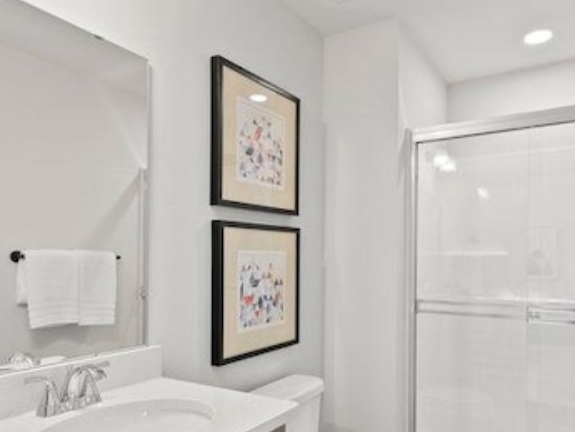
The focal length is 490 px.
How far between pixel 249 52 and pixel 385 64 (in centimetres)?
74

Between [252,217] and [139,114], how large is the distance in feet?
2.17

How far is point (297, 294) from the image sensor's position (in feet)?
7.64

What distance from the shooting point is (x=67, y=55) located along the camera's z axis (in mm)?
1477

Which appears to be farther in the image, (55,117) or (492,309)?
(492,309)

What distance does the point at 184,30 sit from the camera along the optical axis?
1.87 meters

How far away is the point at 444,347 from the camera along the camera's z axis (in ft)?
8.05

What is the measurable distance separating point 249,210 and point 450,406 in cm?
148

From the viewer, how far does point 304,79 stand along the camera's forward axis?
2.55m

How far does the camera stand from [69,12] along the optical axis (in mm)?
1487

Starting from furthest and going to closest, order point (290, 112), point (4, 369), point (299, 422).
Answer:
point (290, 112) → point (299, 422) → point (4, 369)

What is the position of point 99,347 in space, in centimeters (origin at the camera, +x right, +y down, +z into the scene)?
(-57, 40, 148)

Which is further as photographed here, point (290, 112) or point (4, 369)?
point (290, 112)

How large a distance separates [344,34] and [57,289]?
197cm

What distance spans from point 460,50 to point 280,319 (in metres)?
1.85

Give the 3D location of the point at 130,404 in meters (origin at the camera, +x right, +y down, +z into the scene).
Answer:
(-0.43, 0.52, 1.33)

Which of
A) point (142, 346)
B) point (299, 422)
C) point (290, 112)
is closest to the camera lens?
point (142, 346)

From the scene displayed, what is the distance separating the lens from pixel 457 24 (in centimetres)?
257

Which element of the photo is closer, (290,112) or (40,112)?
(40,112)

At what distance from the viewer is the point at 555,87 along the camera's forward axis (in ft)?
9.81

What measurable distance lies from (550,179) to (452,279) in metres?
0.66

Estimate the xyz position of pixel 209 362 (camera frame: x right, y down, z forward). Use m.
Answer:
(-0.30, 0.57, 1.84)

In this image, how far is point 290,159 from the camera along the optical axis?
2339mm
